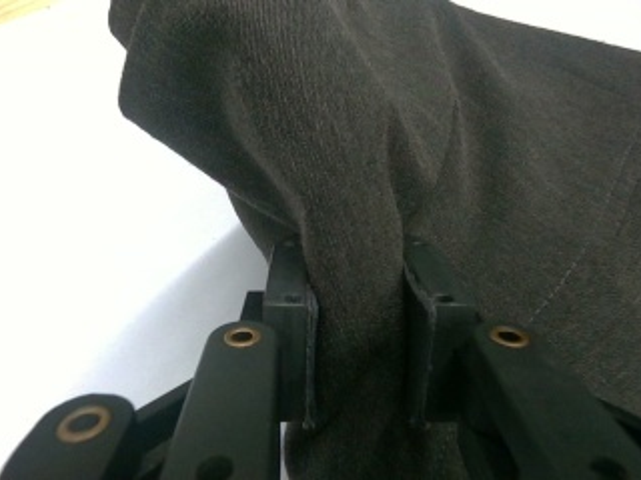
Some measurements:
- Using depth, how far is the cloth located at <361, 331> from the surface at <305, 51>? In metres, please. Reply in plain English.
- Straight-line distance, the cloth located at <361, 331> to the surface at <305, 51>: 0.055 m.
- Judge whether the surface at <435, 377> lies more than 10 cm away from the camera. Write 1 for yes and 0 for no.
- 0
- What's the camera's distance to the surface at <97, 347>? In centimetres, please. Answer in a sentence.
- The z-distance from the camera to the surface at <97, 347> is 19.1 cm.
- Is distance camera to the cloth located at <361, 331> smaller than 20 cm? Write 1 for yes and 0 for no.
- 1
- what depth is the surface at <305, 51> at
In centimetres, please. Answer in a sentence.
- From the lens, the surface at <305, 51> is about 8.3 cm away.
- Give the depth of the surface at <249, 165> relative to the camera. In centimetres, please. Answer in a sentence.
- The distance between the lens and the surface at <249, 165> is 9.4 cm.
